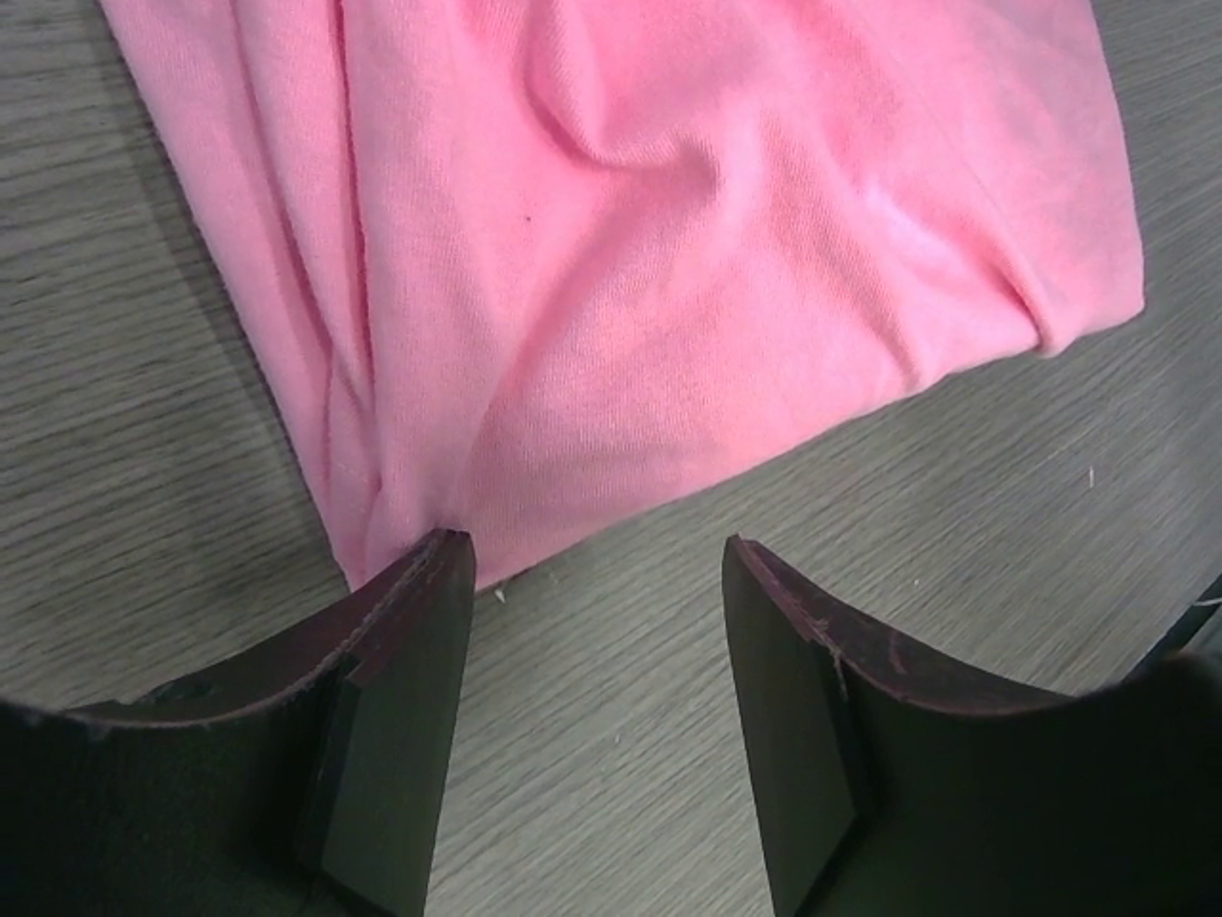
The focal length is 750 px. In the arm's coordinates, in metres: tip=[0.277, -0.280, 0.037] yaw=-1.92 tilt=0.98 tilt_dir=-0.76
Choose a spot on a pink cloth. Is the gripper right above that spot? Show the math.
Pink cloth: at (562, 258)
Spot straight below the gripper: (573, 549)
Error right in the picture ≈ -0.010 m
Error up in the picture ≈ 0.056 m
Picture right, in the arm's axes = (cos(yaw), sin(yaw)) = (cos(-1.92), sin(-1.92)) = (-0.342, -0.940)
Picture up, in the arm's axes = (-sin(yaw), cos(yaw)) = (0.940, -0.342)
Move = error right × picture right + error up × picture up = -0.010 × (-0.342, -0.940) + 0.056 × (0.940, -0.342) = (0.056, -0.010) m
Target = tip + move = (0.277, -0.280) + (0.056, -0.010) = (0.333, -0.290) m
Length of the move = √(0.056² + (-0.010)²) = 0.057 m
Lined up (within 0.02 m)? 0.057 ≥ 0.02, so no
